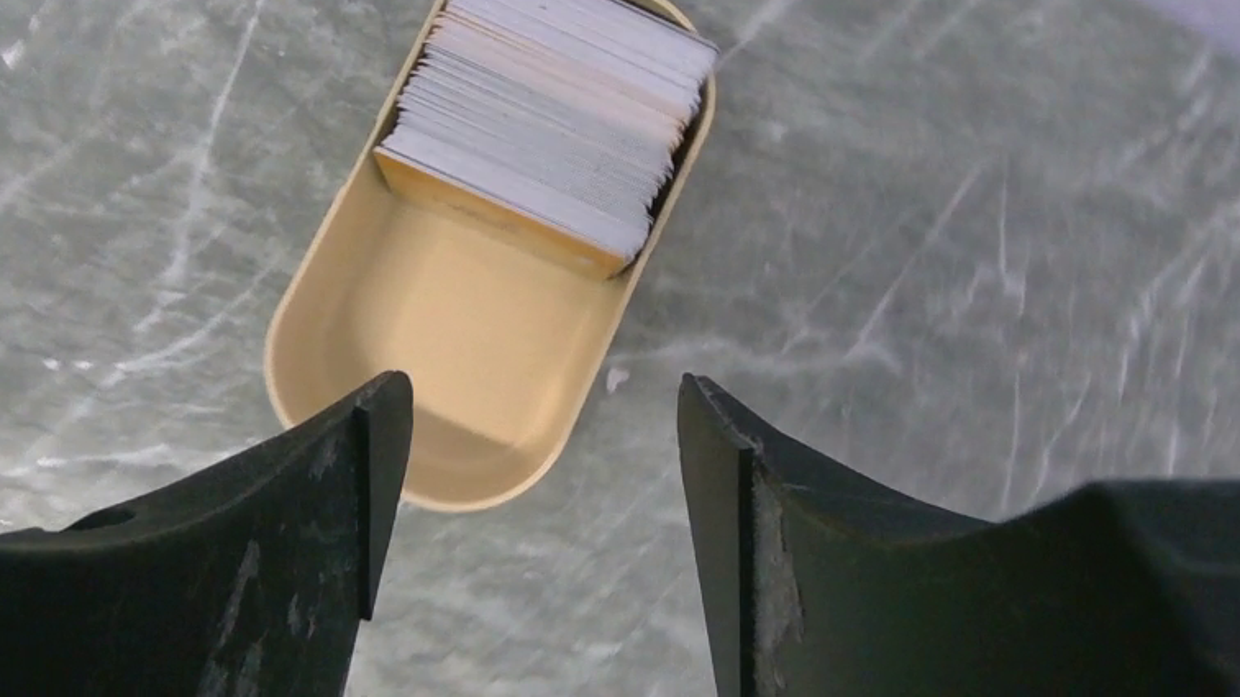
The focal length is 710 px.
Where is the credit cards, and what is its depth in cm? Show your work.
Position in the image: (543, 99)
Edge pixels: (426, 40), (670, 154)
Span in the image = √((670 - 426)² + (154 - 40)²) = 269 px
Physical span ≈ 8.4 cm
Distance from the camera = focal length · physical span / span in the image = 710 · 8.4 / 269 = 22.2 cm
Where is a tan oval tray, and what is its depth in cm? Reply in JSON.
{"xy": [453, 353], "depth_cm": 26.9}
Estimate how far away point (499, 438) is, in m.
0.27
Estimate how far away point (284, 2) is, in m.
0.28
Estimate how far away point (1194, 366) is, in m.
0.30
